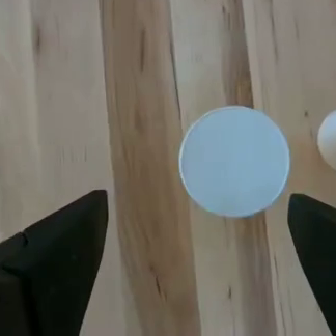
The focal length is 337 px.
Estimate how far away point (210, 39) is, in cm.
20.4
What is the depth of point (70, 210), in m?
0.093
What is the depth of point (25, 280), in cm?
6.2
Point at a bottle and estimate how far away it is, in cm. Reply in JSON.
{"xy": [233, 160], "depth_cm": 13.4}
